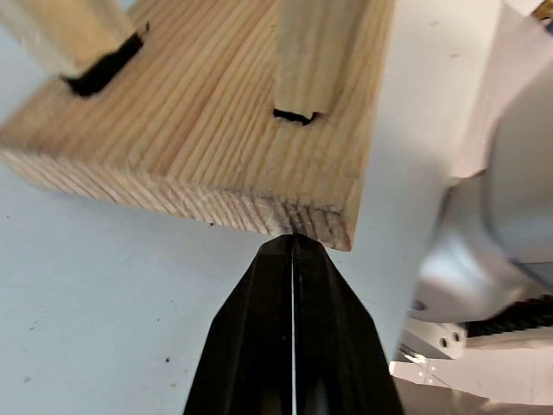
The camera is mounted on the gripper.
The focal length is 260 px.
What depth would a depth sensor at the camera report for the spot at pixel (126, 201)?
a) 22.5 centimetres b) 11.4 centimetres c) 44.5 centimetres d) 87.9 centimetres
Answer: b) 11.4 centimetres
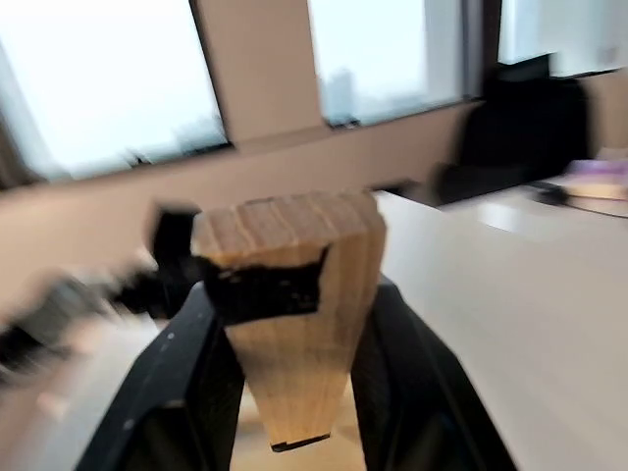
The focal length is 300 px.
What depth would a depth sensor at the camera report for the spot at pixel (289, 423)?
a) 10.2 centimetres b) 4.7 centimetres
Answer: a) 10.2 centimetres
